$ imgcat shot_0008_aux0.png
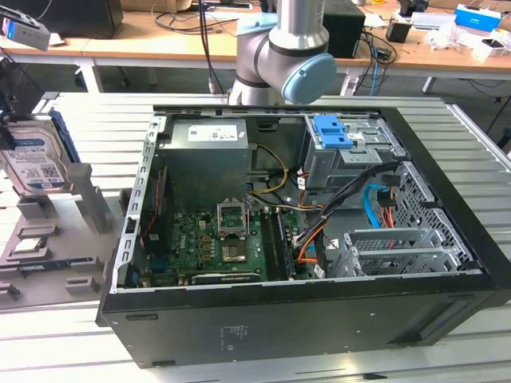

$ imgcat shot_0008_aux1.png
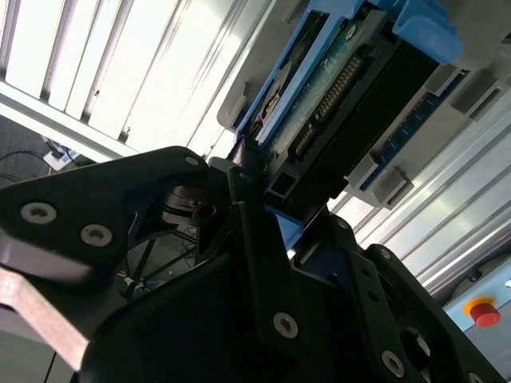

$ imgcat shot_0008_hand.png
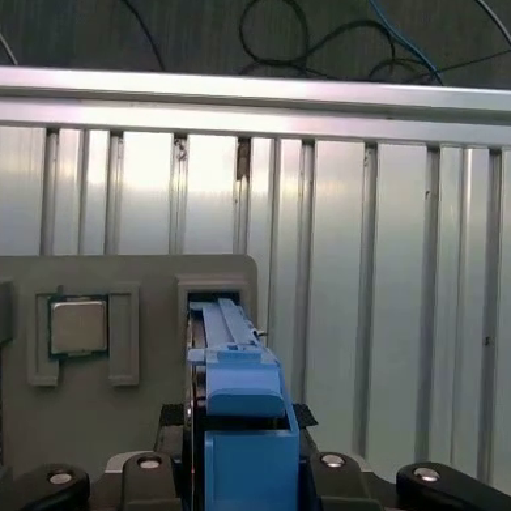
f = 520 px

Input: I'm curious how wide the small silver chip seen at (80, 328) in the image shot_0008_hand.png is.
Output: 3.2 centimetres.
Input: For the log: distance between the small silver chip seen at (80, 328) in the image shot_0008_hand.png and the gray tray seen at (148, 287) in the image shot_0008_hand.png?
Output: 4.6 centimetres.
